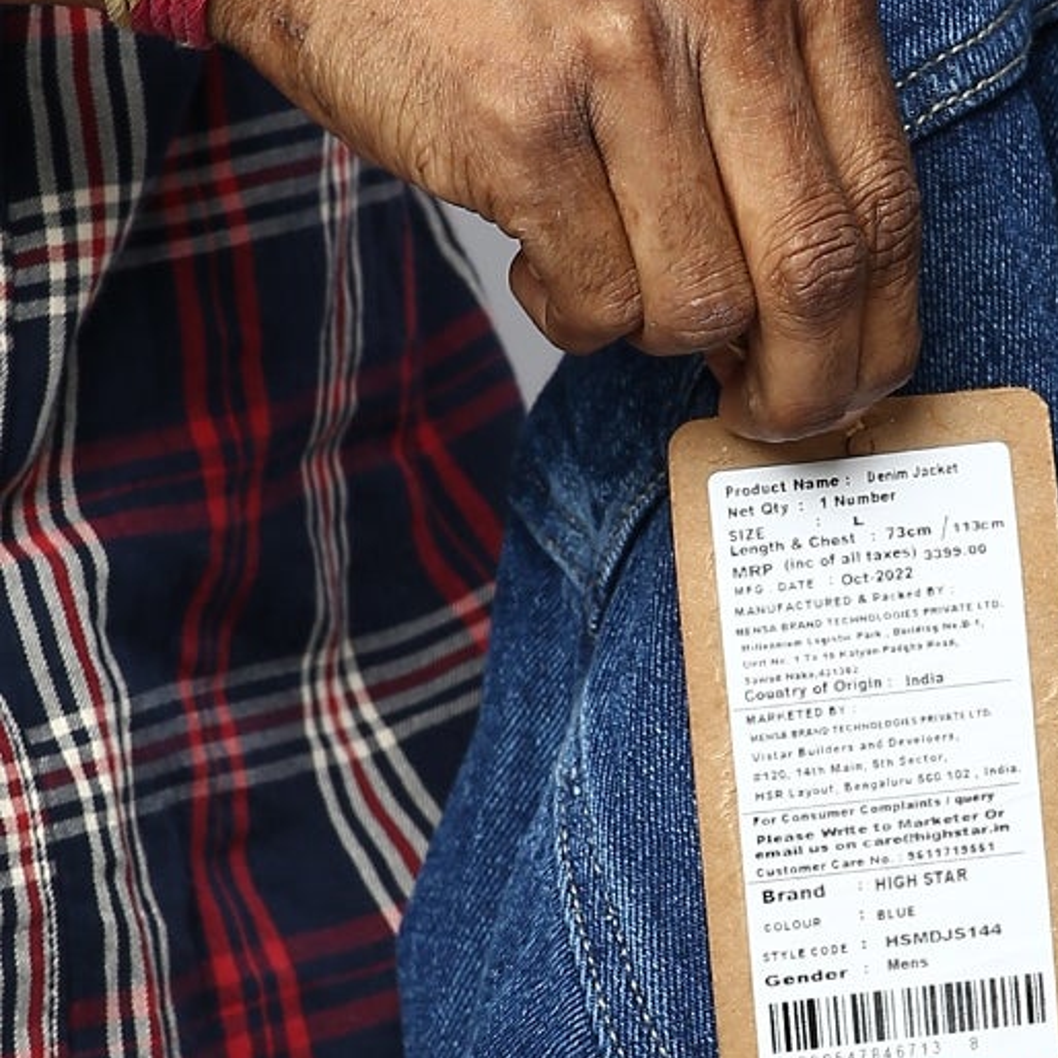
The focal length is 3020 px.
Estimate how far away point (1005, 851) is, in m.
0.443
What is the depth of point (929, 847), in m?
0.442
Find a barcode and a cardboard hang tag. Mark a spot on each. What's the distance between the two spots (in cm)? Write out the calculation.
Barcode: pixel (908, 1013), depth: about 44.5 cm
Cardboard hang tag: pixel (888, 799), depth: about 44.1 cm
Difference across the image: about 3.2 cm
Depth difference = 44.5 - 44.1 = 0.4 cm
Distance = sqrt(difference across the image^2 + depth difference^2) = sqrt(3.2^2 + 0.4^2) = 3.2 cm
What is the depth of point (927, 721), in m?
0.440
